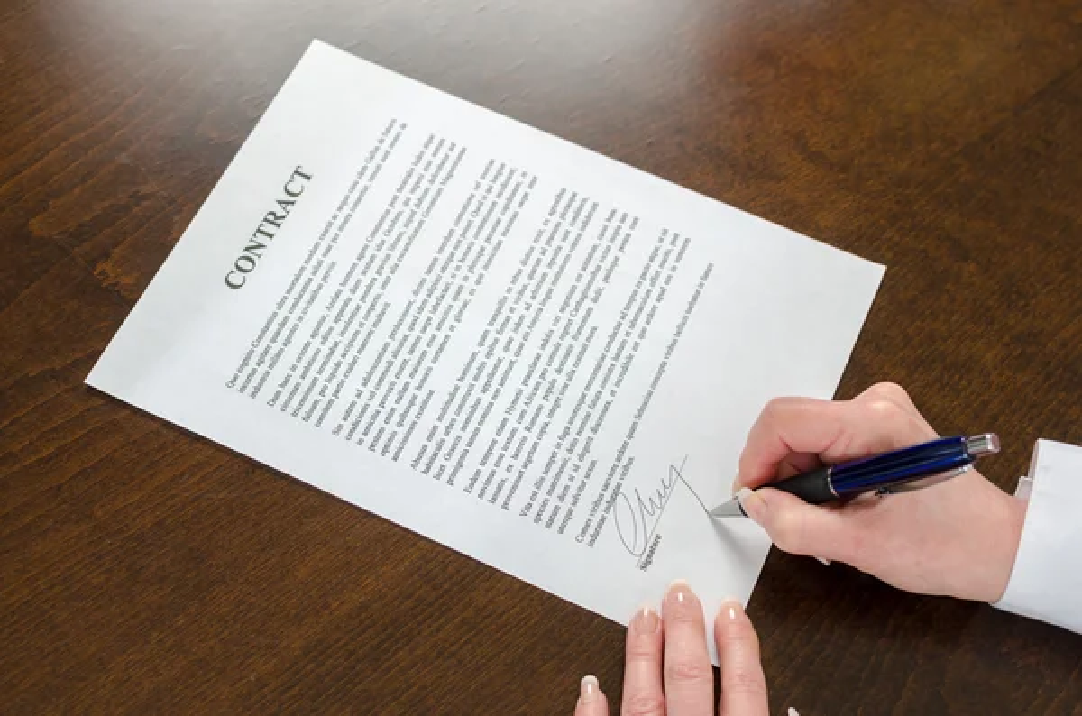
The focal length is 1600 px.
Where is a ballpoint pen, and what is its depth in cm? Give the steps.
Location: (880, 473)
Edges: (711, 513), (996, 444)
Size in the image = sqrt((996 - 711)**2 + (513 - 444)**2) = 293 px
Actual size ~ 11.8 cm
Depth = focal length * actual size / size in the image = 1600 * 11.8 / 293 = 64.4 cm
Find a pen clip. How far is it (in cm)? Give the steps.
Location: (922, 482)
Edges: (875, 495), (971, 466)
Size in the image = sqrt((971 - 875)**2 + (495 - 466)**2) = 100 px
Actual size ~ 4.0 cm
Depth = focal length * actual size / size in the image = 1600 * 4.0 / 100 = 64.0 cm
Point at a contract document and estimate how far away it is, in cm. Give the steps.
Location: (487, 334)
Edges: (179, 247), (828, 394)
Size in the image = sqrt((828 - 179)**2 + (394 - 247)**2) = 665 px
Actual size ~ 30.9 cm
Depth = focal length * actual size / size in the image = 1600 * 30.9 / 665 = 74.3 cm
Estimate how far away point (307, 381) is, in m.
0.73
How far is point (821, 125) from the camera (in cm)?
78.8
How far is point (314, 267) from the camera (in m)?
0.76
